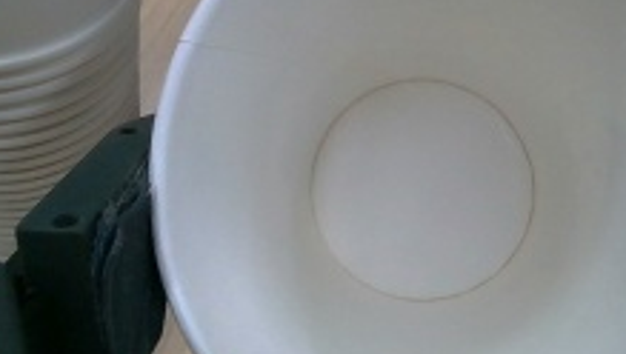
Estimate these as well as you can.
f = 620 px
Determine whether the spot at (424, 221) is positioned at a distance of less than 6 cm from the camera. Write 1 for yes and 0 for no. 0
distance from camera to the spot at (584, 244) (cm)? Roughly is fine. 9 cm.
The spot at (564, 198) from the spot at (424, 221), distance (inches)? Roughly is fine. My estimate is 1 in.
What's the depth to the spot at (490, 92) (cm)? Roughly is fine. The spot at (490, 92) sits about 11 cm away.
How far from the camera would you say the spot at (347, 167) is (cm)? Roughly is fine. Maybe 12 cm.
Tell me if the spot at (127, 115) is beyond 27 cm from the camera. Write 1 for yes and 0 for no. 0
